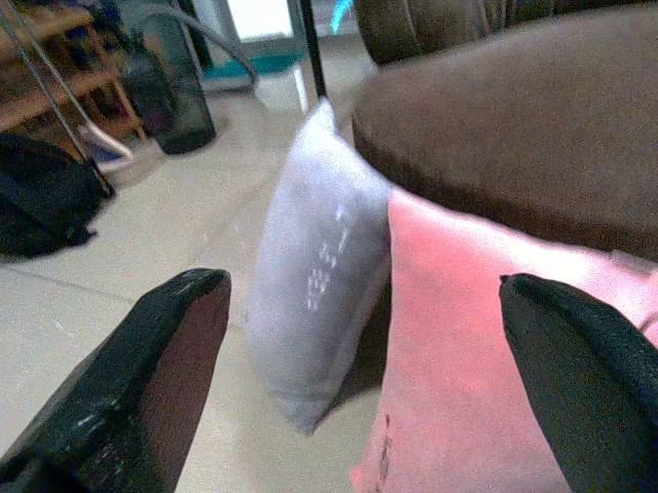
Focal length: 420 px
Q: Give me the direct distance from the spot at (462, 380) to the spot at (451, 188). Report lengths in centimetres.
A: It's about 17.2 centimetres.
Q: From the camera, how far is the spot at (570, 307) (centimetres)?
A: Estimated at 7.8 centimetres.
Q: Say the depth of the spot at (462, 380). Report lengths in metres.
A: Roughly 0.345 metres.
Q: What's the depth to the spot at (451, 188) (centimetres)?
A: 39.0 centimetres from the camera.
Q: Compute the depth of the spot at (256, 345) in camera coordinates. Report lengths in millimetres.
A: It's roughly 586 millimetres from the lens.
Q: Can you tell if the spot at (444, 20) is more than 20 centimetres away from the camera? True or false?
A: true
